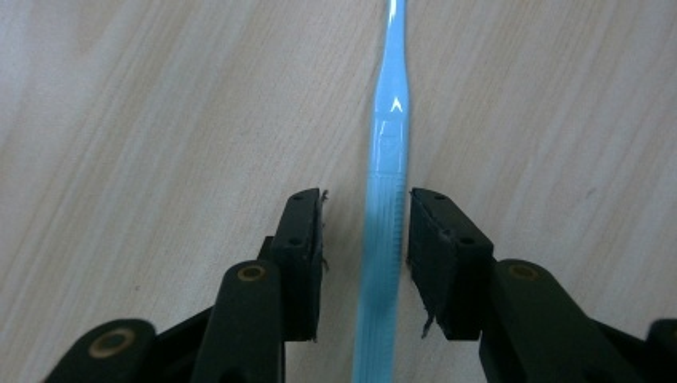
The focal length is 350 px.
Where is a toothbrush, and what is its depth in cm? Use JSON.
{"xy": [387, 179], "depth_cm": 11.0}
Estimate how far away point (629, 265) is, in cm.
10.6
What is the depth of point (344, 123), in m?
0.12
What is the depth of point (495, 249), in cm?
11.0
